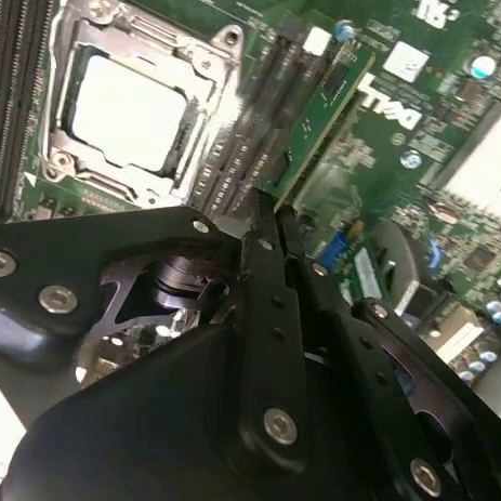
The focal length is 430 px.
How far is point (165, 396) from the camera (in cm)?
6.9
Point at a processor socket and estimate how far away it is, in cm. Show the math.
Position in the image: (140, 97)
Endpoints: (50, 79), (231, 127)
Size in the image = √((231 - 50)² + (127 - 79)²) = 187 px
Real size ≈ 8.1 cm
Distance from the camera = focal length × real size / size in the image = 430 × 8.1 / 187 = 18.6 cm
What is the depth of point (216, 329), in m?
0.089
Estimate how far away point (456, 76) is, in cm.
17.0
